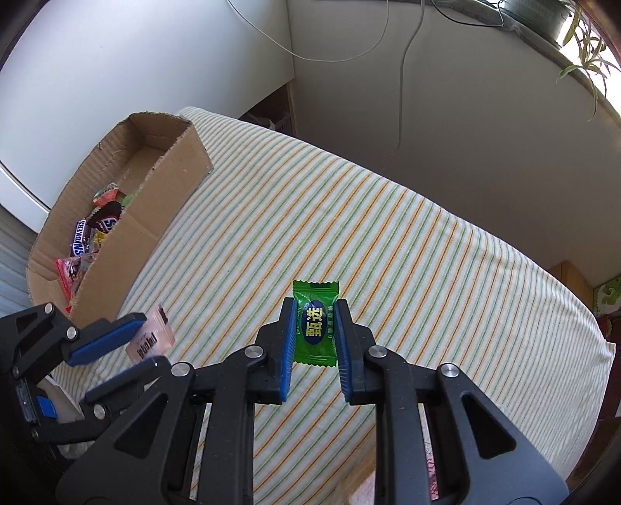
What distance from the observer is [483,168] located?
1.339 ft

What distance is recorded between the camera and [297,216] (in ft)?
0.65

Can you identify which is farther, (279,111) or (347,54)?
(279,111)

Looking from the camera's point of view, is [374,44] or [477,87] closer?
[477,87]

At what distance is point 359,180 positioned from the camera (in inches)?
8.30

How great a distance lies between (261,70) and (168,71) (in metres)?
0.24

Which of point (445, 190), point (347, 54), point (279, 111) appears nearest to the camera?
point (347, 54)

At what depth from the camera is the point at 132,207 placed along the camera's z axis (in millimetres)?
148

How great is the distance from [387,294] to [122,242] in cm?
21.4

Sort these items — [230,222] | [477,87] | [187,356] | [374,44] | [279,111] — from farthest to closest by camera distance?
1. [279,111]
2. [374,44]
3. [477,87]
4. [230,222]
5. [187,356]

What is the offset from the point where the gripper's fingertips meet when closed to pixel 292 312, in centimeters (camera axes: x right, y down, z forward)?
(-1.0, -0.7, -2.6)

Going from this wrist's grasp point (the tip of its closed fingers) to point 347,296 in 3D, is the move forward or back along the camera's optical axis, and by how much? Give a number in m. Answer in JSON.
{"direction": "forward", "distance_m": 0.041}

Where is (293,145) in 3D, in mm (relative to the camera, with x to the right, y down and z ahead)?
(-19, -105, 235)

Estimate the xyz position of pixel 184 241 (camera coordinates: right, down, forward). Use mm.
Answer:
(-115, -3, 196)

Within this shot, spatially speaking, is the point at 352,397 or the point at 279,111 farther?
the point at 279,111

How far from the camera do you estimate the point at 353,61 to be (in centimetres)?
39.6

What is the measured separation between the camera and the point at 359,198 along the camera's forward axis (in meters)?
0.20

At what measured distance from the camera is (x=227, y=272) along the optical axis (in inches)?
7.17

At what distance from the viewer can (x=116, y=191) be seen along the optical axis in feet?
0.69

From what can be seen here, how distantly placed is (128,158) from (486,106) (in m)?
0.60

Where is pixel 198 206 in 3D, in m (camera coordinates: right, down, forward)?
(-0.109, -0.038, 0.211)

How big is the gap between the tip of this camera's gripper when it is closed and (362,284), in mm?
58

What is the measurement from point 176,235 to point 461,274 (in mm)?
255

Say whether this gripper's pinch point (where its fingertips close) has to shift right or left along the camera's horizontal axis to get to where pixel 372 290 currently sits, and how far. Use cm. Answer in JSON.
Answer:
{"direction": "right", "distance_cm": 4.4}

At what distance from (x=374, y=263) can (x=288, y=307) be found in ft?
0.31

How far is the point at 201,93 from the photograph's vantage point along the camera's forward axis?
34.5 centimetres

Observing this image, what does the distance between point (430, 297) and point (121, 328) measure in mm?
201
